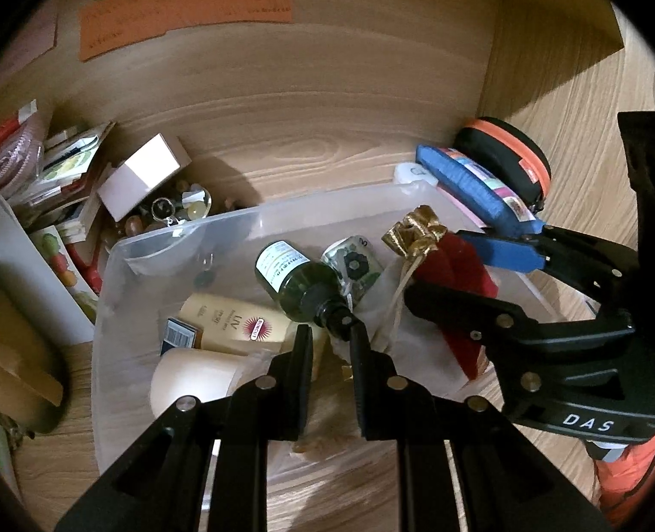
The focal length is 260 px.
**Question:** How distant is the spot at (x=289, y=382) from the spot at (x=235, y=190)?
(1) 24.7 centimeters
(2) 15.4 centimeters
**Answer:** (1) 24.7 centimeters

**Question:** Give the depth of the spot at (x=246, y=327) relative to the camera.
(1) 22.6 centimeters
(2) 15.8 centimeters
**Answer:** (2) 15.8 centimeters

**Question:** Find the distance between the spot at (x=252, y=58) and the spot at (x=361, y=407).
(1) 27.5 centimeters
(2) 49.0 centimeters
**Answer:** (1) 27.5 centimeters

**Question:** Relative to the spot at (x=361, y=407), how far back does the spot at (x=235, y=190) sit?
(1) 13.8 centimeters
(2) 43.2 centimeters
(3) 29.5 centimeters
(4) 20.2 centimeters
**Answer:** (4) 20.2 centimeters

**Question:** Which sits closer to the camera, the spot at (x=289, y=382) or the spot at (x=175, y=124), in this frame?
(1) the spot at (x=289, y=382)
(2) the spot at (x=175, y=124)
**Answer:** (1) the spot at (x=289, y=382)

**Question:** How far does the spot at (x=252, y=58) lie from the point of view of this shot?
(1) 18.4 centimeters
(2) 9.2 centimeters
(3) 6.5 centimeters
(4) 13.0 centimeters
**Answer:** (1) 18.4 centimeters

**Question:** If I'm looking through this camera, how far away is the spot at (x=197, y=82)?
(1) 17.7 centimeters
(2) 8.7 centimeters
**Answer:** (1) 17.7 centimeters

